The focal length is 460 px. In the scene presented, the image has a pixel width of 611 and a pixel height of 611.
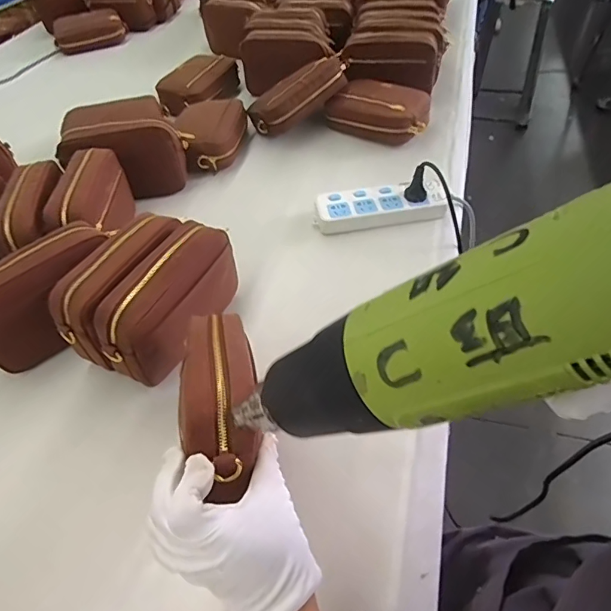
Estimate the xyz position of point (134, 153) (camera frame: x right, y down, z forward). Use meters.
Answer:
(-0.269, -0.239, 0.730)

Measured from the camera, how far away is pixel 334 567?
0.407 metres

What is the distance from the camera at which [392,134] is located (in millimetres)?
842

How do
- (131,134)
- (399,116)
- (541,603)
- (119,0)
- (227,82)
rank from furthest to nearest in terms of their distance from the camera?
(119,0) > (227,82) > (399,116) > (131,134) > (541,603)

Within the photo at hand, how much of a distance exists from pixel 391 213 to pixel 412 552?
0.454m

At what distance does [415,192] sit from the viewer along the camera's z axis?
0.702 m

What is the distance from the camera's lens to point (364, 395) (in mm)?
225

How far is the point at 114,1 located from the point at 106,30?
9.1cm

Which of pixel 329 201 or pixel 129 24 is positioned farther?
pixel 129 24

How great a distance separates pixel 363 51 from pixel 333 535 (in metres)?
0.817

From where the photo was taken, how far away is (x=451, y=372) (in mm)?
196

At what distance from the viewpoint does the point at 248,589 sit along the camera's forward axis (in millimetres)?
310

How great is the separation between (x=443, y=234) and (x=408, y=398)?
0.525m

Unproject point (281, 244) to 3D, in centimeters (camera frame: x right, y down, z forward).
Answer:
(-3.6, -9.1, 68.6)

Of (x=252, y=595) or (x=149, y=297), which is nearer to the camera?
(x=252, y=595)

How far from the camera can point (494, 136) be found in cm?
198.5

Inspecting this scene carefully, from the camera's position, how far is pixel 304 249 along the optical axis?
2.280 feet

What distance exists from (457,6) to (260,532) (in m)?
1.234

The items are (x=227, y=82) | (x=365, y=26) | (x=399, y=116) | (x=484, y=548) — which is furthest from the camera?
(x=227, y=82)

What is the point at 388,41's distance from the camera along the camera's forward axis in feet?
2.733

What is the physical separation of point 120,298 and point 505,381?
0.404m

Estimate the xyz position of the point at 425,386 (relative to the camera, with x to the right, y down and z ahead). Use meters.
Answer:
(0.053, 0.036, 0.205)
